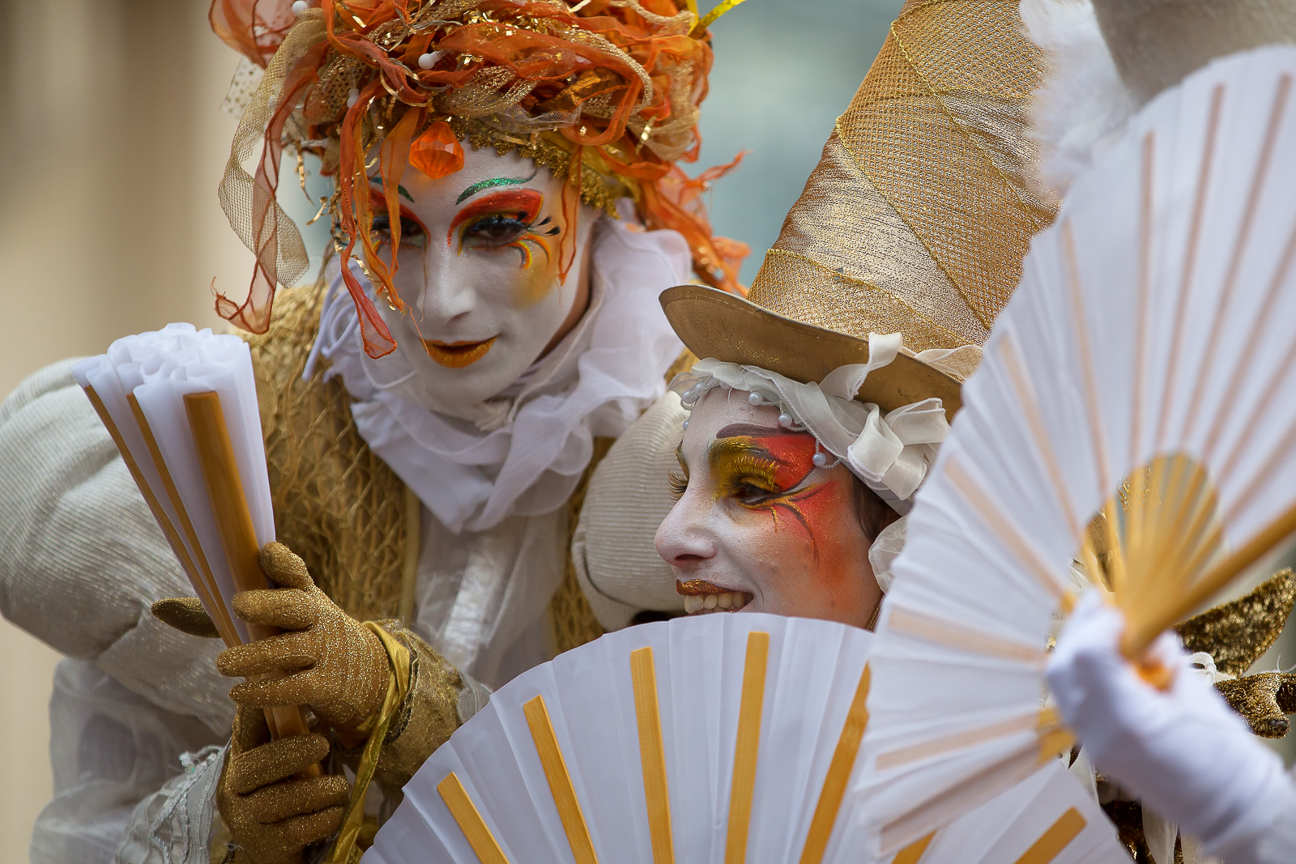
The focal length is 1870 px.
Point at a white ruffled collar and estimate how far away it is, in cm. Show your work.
Pixel: (530, 410)
Endpoints: (388, 464), (686, 280)
Size in pixels = √((686 - 388)² + (464 - 280)²) = 350 px
Physical size ≈ 28.0 cm
Distance from the camera = focal length · physical size / size in pixels = 1870 · 28.0 / 350 = 149.6 cm
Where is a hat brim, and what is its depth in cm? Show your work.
Pixel: (796, 347)
Endpoints: (661, 306), (962, 402)
Size in pixels = √((962 - 661)² + (402 - 306)²) = 316 px
Physical size ≈ 20.5 cm
Distance from the camera = focal length · physical size / size in pixels = 1870 · 20.5 / 316 = 121.3 cm
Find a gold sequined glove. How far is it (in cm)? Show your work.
Pixel: (306, 649)
Endpoints: (253, 591), (368, 721)
Size in pixels = √((368 - 253)² + (721 - 591)²) = 174 px
Physical size ≈ 11.0 cm
Distance from the camera = focal length · physical size / size in pixels = 1870 · 11.0 / 174 = 118.2 cm
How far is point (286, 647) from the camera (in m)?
1.18
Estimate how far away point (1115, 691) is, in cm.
82.2
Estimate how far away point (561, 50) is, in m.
1.38
